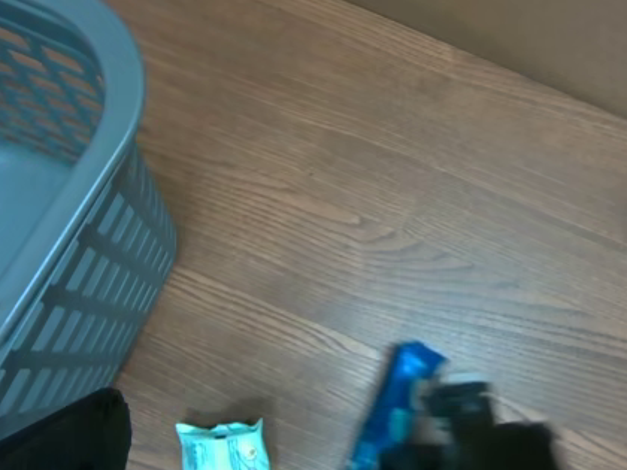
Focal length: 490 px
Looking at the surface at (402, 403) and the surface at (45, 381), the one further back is the surface at (402, 403).
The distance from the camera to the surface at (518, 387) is forty-six centimetres.
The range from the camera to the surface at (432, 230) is fifty-two centimetres.
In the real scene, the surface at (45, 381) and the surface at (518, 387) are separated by forty centimetres, point to point.
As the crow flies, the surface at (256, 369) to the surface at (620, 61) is fifty-one centimetres.
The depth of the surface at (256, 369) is forty-seven centimetres.
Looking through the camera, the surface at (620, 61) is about fifty centimetres away.
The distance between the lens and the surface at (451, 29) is fifty-eight centimetres.
